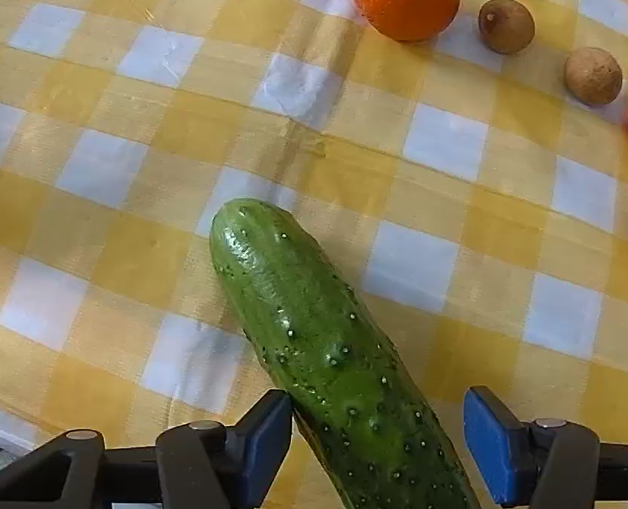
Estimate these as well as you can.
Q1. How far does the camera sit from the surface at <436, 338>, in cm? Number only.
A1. 19.6

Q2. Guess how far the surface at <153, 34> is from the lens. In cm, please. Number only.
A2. 22.8

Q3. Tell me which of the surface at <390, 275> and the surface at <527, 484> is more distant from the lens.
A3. surface at <390, 275>

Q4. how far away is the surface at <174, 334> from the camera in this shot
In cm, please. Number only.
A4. 19.3

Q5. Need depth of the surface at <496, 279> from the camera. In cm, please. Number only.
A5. 20.3

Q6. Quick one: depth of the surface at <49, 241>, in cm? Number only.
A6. 20.1

